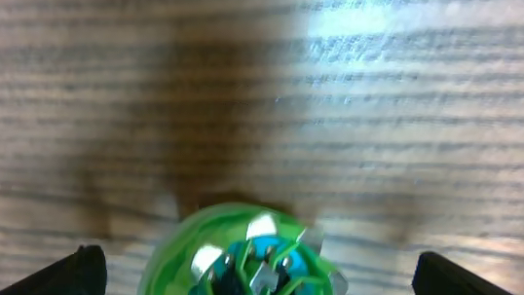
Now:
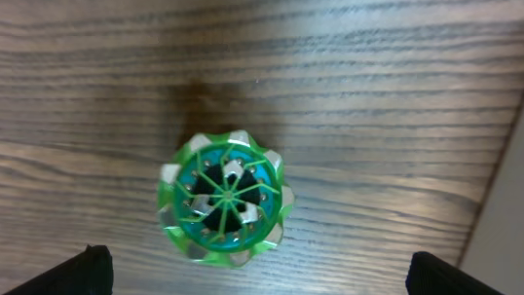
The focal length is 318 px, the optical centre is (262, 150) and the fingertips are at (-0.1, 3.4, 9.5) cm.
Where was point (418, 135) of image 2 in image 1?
[499, 180]
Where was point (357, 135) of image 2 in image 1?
[416, 180]
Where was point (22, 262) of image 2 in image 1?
out of view
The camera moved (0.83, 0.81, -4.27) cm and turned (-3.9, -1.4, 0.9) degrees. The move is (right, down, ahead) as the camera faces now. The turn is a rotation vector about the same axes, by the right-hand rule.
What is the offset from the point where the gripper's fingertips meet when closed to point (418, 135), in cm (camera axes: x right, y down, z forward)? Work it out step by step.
In image 1: (499, 180)
Lens distortion: small
With the camera's turn undone = (499, 180) rotated by (3.9, 1.4, -0.9) degrees = (511, 155)
Disparity in x = 511 - 418 = 93 px
Pixels from centre = 511 - 262 = 249 px
Depth = (focal length * move right - pixels from centre * move ahead) / disparity = (318 * 0.83 - 249 * (-4.27)) / 93 = (263.94 - (-1063.23)) / 93 = 1327.17 / 93 = 14.3 cm
Right of the camera = (x - centre x) * depth / focal length = (418 - 262) * 14.3 / 318 = 7.0 cm
Down from the camera = (y - centre y) * depth / focal length = (135 - 150) * 14.3 / 318 = -0.7 cm
From the fingertips = (right, down, depth) - fingertips = (7.0, -0.7, 14.3) - (-0.1, 3.4, 9.5) = (7.1, -4.1, 4.8) cm
If I closed now, would that point be between the fingertips? no
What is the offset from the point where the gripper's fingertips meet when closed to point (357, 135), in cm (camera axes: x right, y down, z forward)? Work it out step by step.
In image 1: (416, 180)
Lens distortion: small
With the camera's turn undone = (416, 180) rotated by (3.9, 1.4, -0.9) degrees = (425, 156)
Disparity in x = 425 - 357 = 68 px
Pixels from centre = 425 - 262 = 163 px
Depth = (focal length * move right - pixels from centre * move ahead) / disparity = (318 * 0.83 - 163 * (-4.27)) / 68 = (263.94 - (-696.01)) / 68 = 959.95 / 68 = 14.1 cm
Right of the camera = (x - centre x) * depth / focal length = (357 - 262) * 14.1 / 318 = 4.2 cm
Down from the camera = (y - centre y) * depth / focal length = (135 - 150) * 14.1 / 318 = -0.7 cm
From the fingertips = (right, down, depth) - fingertips = (4.2, -0.7, 14.1) - (-0.1, 3.4, 9.5) = (4.3, -4.1, 4.6) cm
If I closed now, would that point be between the fingertips? no
